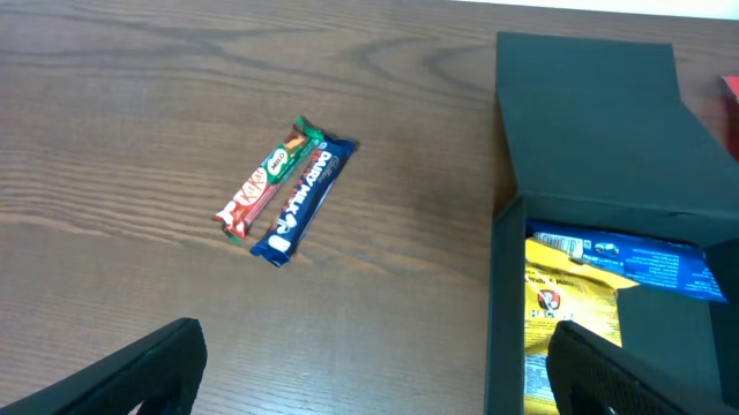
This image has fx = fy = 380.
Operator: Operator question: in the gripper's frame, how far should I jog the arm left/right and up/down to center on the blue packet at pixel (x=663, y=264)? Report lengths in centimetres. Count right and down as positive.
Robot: +24.5, +10.8
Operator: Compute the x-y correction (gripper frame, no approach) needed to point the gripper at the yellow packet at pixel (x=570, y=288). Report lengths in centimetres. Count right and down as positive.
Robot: +16.4, +12.3
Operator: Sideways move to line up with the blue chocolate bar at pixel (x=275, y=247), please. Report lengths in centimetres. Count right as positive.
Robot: -9.1
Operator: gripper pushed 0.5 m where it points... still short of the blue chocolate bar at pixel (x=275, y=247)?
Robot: nope
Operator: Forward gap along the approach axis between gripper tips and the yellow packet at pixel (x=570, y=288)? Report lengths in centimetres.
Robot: 17.6
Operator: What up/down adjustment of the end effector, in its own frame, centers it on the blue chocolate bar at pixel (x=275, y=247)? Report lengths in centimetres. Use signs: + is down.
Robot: +11.7
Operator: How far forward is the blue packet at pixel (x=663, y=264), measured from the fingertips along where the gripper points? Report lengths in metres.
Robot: 0.189
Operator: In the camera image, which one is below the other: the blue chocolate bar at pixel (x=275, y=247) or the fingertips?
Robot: the fingertips
